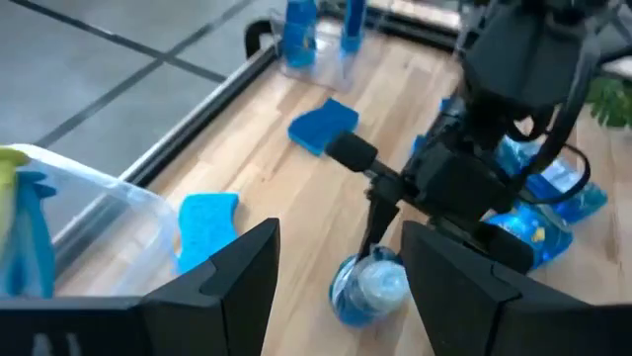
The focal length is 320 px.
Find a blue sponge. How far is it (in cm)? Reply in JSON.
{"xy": [207, 209], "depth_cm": 39.3}
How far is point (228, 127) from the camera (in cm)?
50.3
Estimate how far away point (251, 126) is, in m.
0.508
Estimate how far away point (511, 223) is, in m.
0.371
